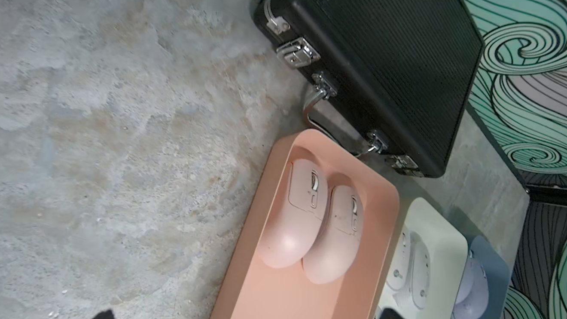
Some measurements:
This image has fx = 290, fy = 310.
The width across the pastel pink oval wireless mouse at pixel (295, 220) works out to 5.5 cm.
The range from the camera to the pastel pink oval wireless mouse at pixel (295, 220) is 28.5 cm.
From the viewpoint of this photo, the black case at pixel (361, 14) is 27.6 cm away.
